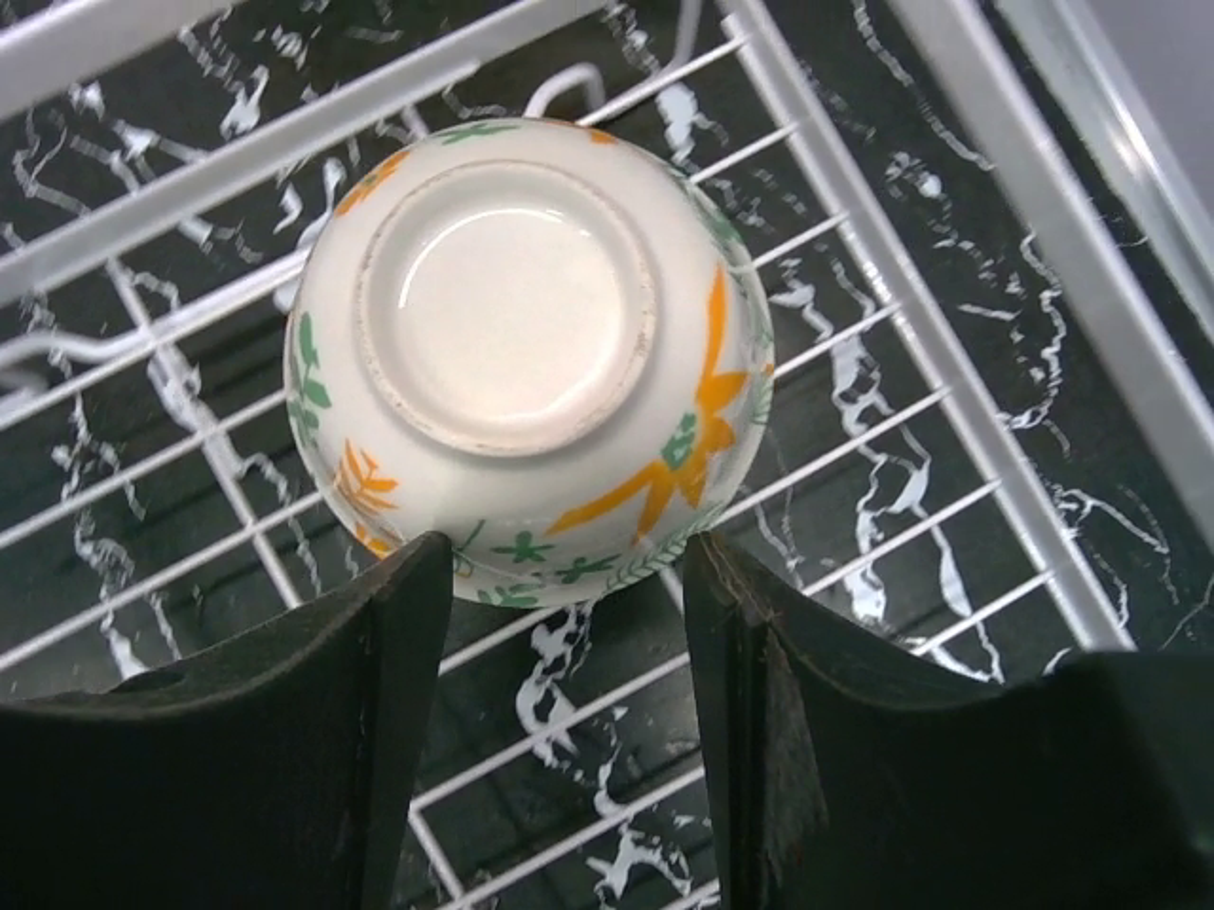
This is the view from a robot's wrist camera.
With the gripper fingers opening to 200 millimeters, is the cream flowered bowl at <528, 330> too wide to fit between them? Answer: no
From the cream flowered bowl at <528, 330>, in which camera directions and by how much does the orange flower at <702, 435> lie? Left/right, up/down, forward/back please. Give it in mm. Count right and up and forward as positive. Answer: 32, -18, 10
